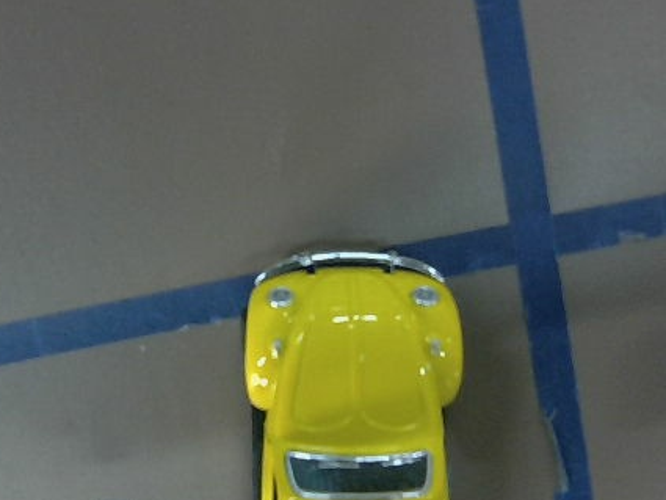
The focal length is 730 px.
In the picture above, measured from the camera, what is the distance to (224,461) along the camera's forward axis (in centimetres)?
18.1

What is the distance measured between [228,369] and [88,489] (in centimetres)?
4.8

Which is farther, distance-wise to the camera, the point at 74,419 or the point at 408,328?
the point at 74,419

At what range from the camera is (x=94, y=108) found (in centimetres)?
16.7

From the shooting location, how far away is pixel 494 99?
0.567ft

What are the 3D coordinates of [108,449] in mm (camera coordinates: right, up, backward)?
(-56, -50, -178)

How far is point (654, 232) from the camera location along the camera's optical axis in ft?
0.59

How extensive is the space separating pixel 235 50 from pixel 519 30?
0.214 ft

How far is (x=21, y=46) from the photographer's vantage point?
164mm

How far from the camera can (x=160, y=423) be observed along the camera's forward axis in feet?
0.59

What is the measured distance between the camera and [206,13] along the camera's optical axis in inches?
6.54

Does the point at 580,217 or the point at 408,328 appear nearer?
the point at 408,328

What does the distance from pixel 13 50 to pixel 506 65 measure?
0.11 metres

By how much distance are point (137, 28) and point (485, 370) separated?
11.6 centimetres

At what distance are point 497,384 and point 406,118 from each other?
2.72 inches

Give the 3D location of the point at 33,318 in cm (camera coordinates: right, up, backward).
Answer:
(-7.3, -1.7, -17.3)

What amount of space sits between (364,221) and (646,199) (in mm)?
67

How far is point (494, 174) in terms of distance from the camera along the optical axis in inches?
6.90

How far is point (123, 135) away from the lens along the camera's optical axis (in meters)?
0.17

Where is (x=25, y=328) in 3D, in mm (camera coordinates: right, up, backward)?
(-75, -19, -173)
